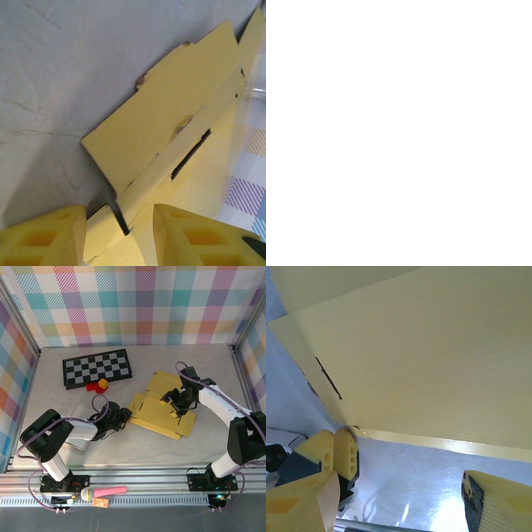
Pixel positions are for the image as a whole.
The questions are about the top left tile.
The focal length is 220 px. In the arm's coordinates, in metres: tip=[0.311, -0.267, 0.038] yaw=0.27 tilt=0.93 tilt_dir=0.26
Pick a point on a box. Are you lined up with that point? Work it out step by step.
Box: pixel (176, 127)
Going straight down, the gripper lands at: (91, 200)
Error right in the image ≈ 0.060 m
Error up in the image ≈ 0.019 m
Image right, in the arm's axes = (cos(yaw), sin(yaw)) = (cos(0.27), sin(0.27)) = (0.964, 0.267)
Image up, in the arm's axes = (-sin(yaw), cos(yaw)) = (-0.267, 0.964)
Move = error right × image right + error up × image up = 0.060 × (0.964, 0.267) + 0.019 × (-0.267, 0.964) = (0.053, 0.034) m
Target = tip + move = (0.311, -0.267) + (0.053, 0.034) = (0.364, -0.233) m
Length of the move = √(0.053² + 0.034²) = 0.063 m
Lined up (within 0.02 m)? 0.063 ≥ 0.02, so no
